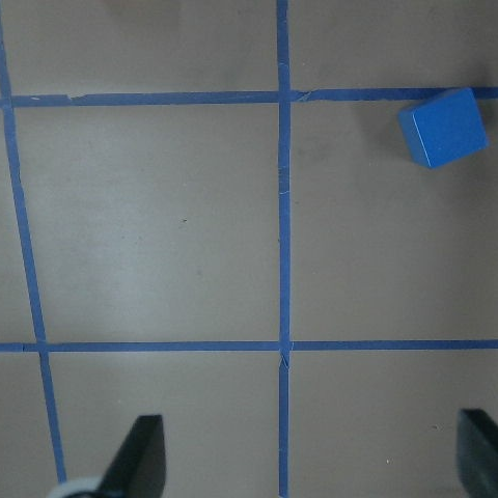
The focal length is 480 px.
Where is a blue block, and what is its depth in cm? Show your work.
Position in the image: (443, 129)
Opposite edges: (432, 99), (456, 159)
Size in the image = √((456 - 432)² + (159 - 99)²) = 65 px
Physical size ≈ 5.1 cm
Depth = focal length × physical size / size in the image = 480 × 5.1 / 65 = 37.7 cm
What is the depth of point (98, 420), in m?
0.515
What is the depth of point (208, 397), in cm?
50.5
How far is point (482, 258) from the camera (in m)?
0.461
